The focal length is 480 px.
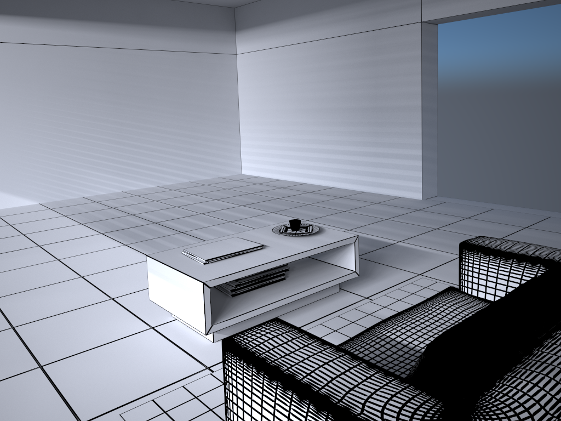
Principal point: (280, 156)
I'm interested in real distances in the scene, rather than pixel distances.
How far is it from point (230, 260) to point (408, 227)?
260 centimetres

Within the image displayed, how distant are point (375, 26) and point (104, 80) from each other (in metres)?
4.08

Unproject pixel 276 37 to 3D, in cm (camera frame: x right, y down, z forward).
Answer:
(-6, -198, 799)

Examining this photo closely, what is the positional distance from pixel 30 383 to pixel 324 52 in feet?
19.3

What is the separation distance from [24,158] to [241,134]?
368cm

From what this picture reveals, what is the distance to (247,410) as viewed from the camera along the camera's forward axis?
1.42m

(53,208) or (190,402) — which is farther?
(53,208)

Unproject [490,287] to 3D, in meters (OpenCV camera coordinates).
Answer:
(1.00, 0.62, 2.31)

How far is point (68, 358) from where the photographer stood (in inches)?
98.4

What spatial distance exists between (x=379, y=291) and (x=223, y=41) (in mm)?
6439

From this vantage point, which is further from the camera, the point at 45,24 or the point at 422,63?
the point at 45,24

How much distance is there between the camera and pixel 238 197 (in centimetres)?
676

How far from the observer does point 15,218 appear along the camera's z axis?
5912mm

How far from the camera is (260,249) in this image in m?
2.96

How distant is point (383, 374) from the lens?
1.28m

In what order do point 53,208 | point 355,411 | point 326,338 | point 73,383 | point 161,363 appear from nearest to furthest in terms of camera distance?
point 355,411, point 73,383, point 161,363, point 326,338, point 53,208

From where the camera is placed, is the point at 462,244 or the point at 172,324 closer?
the point at 462,244

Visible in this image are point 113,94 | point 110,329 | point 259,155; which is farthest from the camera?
point 259,155

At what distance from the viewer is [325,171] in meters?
7.43

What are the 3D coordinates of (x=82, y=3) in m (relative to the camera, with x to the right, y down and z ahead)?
(-2.90, -2.25, 7.06)

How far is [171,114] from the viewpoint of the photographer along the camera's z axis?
26.6ft

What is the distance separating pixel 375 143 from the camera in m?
6.65

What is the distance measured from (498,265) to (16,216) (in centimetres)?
575
